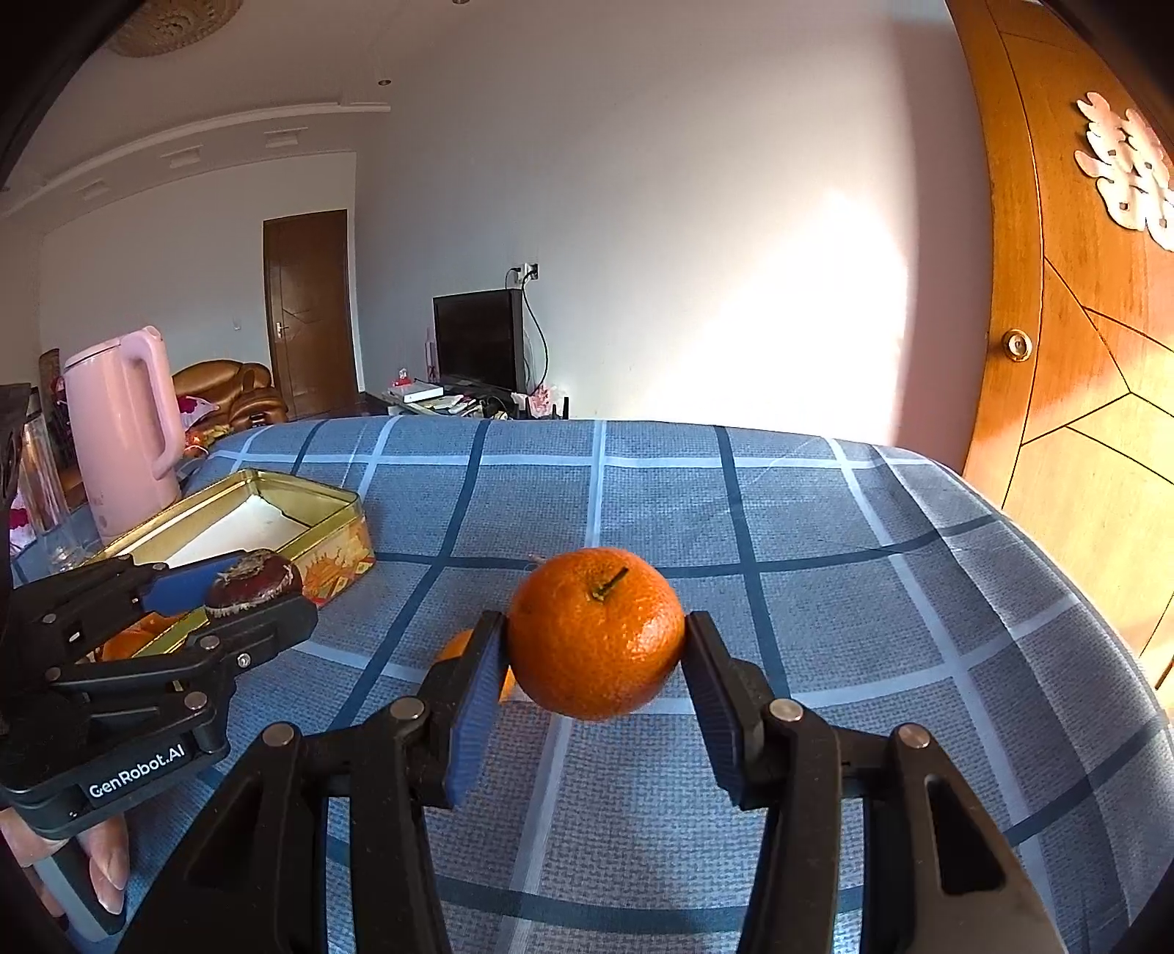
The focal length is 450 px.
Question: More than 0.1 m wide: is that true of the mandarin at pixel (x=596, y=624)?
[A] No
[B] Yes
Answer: [A]

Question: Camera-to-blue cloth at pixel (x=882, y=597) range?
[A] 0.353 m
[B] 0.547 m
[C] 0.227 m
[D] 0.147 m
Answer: [C]

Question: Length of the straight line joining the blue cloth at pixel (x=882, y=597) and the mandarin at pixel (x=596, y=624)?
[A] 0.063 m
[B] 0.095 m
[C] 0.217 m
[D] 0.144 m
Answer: [C]

